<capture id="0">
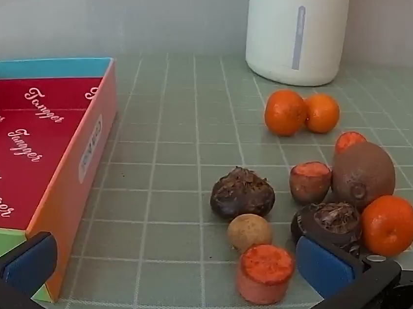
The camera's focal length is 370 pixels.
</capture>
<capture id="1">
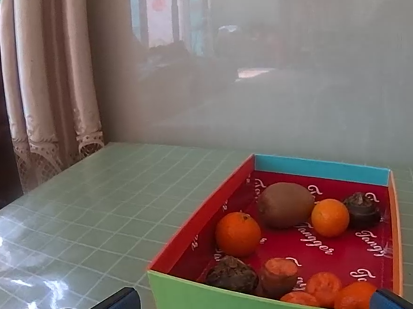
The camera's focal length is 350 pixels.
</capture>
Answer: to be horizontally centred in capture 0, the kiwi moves left.
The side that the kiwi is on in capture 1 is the right.
